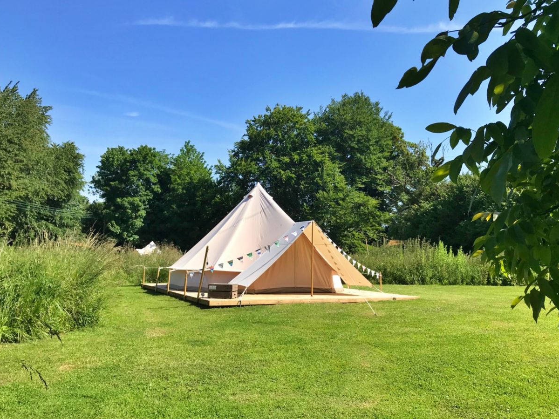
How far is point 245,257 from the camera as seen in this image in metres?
9.93

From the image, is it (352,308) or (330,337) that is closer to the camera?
(330,337)

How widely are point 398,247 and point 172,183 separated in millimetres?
19710

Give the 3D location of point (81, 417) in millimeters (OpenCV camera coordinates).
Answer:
(-1353, 1423, 2785)

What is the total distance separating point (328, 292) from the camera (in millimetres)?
10071

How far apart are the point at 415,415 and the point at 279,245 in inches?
253

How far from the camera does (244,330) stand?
216 inches

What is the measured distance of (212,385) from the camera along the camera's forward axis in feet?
11.2

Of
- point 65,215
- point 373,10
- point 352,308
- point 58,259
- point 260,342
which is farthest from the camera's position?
point 65,215

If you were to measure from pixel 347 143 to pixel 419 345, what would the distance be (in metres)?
24.2

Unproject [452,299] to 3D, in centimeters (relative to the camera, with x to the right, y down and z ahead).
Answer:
(375, 194, 877)

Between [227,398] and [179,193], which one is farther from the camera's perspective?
[179,193]

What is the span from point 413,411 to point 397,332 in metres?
2.46

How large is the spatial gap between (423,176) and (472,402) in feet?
91.1

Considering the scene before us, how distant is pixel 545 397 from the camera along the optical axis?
10.1ft

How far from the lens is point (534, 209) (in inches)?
40.5

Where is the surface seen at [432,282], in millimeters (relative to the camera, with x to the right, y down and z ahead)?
(5231, 2491, 13837)

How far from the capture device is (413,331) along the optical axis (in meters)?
5.29

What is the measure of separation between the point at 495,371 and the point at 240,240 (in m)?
7.40

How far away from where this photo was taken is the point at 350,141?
27628mm

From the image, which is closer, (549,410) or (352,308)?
(549,410)

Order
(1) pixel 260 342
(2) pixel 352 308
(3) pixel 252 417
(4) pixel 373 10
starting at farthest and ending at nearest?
(2) pixel 352 308
(1) pixel 260 342
(3) pixel 252 417
(4) pixel 373 10

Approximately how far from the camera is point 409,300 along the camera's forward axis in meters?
8.45
